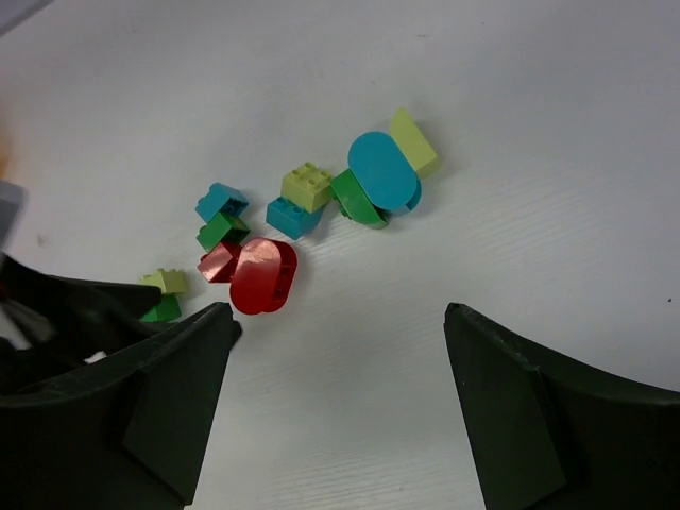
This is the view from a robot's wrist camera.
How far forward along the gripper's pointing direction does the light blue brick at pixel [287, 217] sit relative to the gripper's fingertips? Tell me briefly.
Still 15.2 cm.

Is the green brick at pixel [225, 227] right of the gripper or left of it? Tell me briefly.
My answer: left.

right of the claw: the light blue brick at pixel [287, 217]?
No.

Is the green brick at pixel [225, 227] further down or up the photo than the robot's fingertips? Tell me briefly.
The green brick at pixel [225, 227] is further up in the photo.

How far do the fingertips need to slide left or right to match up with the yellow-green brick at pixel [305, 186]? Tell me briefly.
About 2.5 cm left.

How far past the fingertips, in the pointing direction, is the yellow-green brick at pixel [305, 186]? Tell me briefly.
16.8 cm more.

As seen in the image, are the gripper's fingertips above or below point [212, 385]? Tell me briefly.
The gripper's fingertips appear above point [212, 385] in the image.

